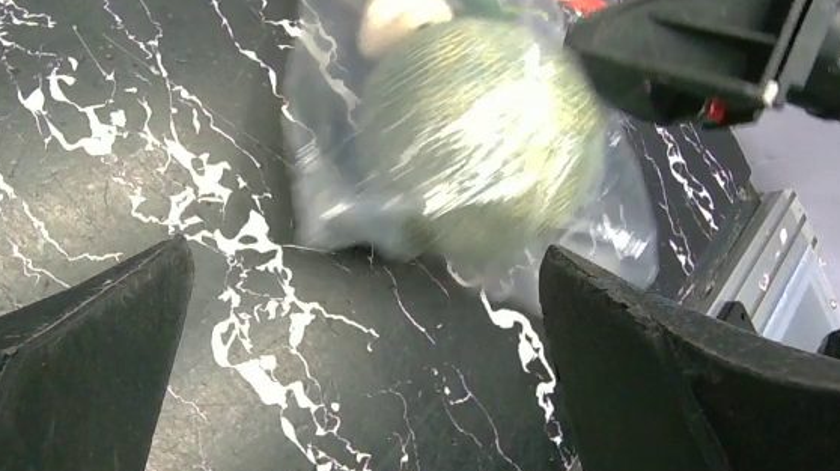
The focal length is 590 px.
1. Give the straight-line distance between the netted green melon and the tool tip. [centimetres]
approx. 11.7 centimeters
